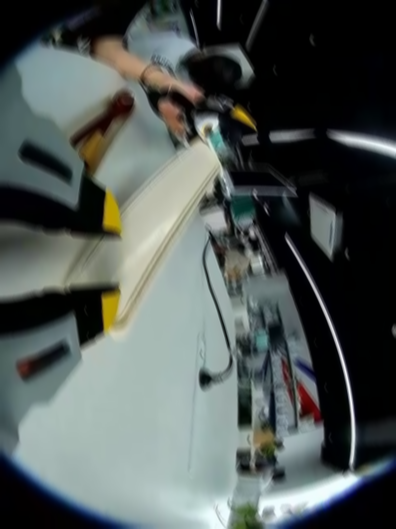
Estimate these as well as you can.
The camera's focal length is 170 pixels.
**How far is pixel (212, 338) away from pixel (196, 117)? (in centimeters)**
52.7 cm or so.

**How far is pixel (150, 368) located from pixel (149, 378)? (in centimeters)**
Somewhere around 1.2 cm.

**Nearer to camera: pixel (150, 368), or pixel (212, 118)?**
Pixel (150, 368) sits closer.

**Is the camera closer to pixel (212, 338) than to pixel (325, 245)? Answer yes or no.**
Yes

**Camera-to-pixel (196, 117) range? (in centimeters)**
That's 24.8 cm.

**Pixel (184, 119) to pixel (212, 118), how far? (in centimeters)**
5.9 cm

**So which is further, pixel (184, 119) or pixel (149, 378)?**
Pixel (184, 119) is more distant.

